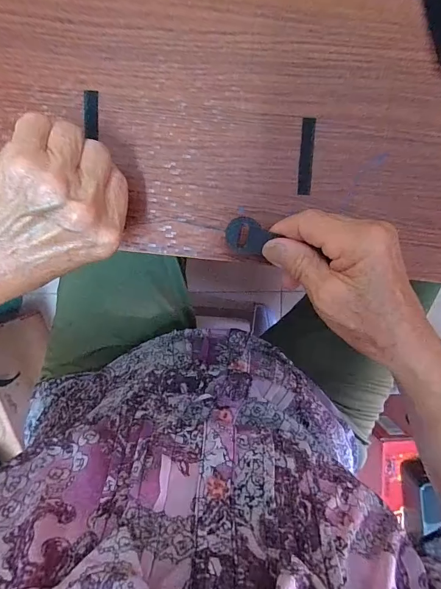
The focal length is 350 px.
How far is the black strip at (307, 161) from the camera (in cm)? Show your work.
Opposite edges: (309, 117), (303, 195)
Physical size: about 5.8 cm
Size in pixels = sqrt((309 - 303)^2 + (195 - 117)^2) = 78 px
Distance from the camera = focal length * physical size / size in pixels = 350 * 5.8 / 78 = 26.0 cm
